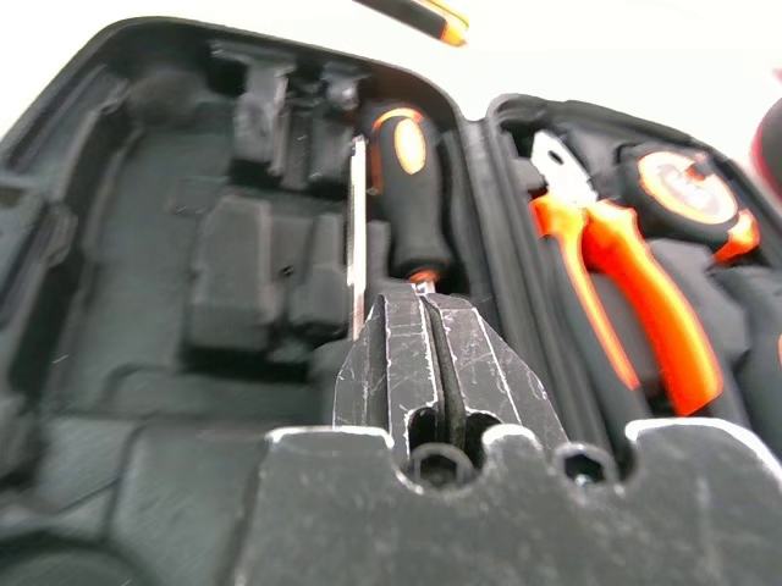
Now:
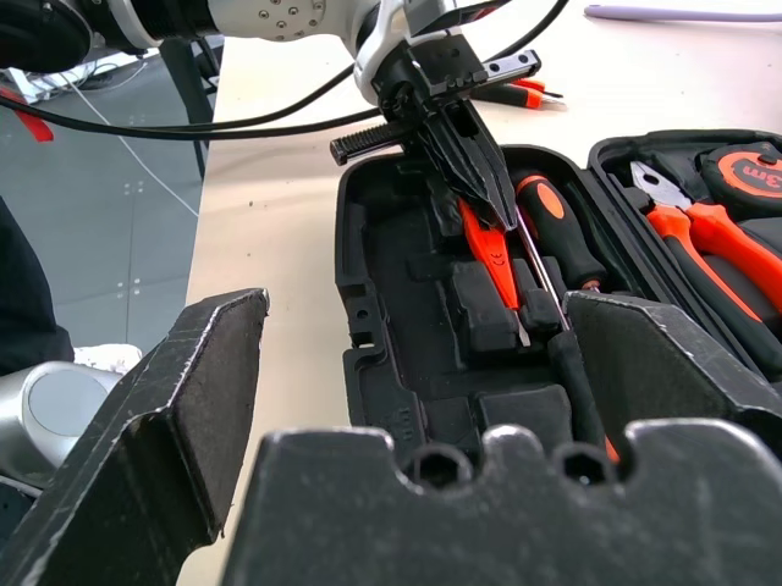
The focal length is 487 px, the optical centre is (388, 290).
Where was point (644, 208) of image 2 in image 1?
[533, 190]
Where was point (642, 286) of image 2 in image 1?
[490, 295]
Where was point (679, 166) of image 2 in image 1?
[596, 152]
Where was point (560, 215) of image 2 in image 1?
[414, 169]
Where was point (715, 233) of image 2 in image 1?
[612, 245]
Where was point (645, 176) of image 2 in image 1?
[550, 153]
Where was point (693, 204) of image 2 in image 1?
[597, 201]
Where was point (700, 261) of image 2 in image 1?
[582, 278]
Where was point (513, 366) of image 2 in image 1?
[254, 379]
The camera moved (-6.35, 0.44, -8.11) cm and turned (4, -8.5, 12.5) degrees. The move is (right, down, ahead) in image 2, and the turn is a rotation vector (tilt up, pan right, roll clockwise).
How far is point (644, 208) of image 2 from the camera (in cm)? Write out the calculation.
In image 1: (533, 190)
Lens distortion: small
Corrected for the turn = (533, 190) rotated by (-4, 8.5, -12.5) degrees = (590, 182)
Disparity in x = 590 − 644 = -54 px
Pixels from centre = 590 − 388 = 202 px
Depth = (focal length × move right − pixels from centre × move ahead) ÷ disparity = (487 × (-6.35) − 202 × (-8.11)) ÷ (-54) = (-3092.45 − (-1638.22)) ÷ (-54) = -1454.23 ÷ (-54) = 26.9 cm
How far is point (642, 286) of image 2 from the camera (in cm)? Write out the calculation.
In image 1: (490, 295)
Lens distortion: small
Corrected for the turn = (490, 295) rotated by (-4, 8.5, -12.5) degrees = (570, 298)
Disparity in x = 570 − 642 = -72 px
Pixels from centre = 570 − 388 = 182 px
Depth = (focal length × move right − pixels from centre × move ahead) ÷ disparity = (487 × (-6.35) − 182 × (-8.11)) ÷ (-72) = (-3092.45 − (-1476.02)) ÷ (-72) = -1616.43 ÷ (-72) = 22.5 cm
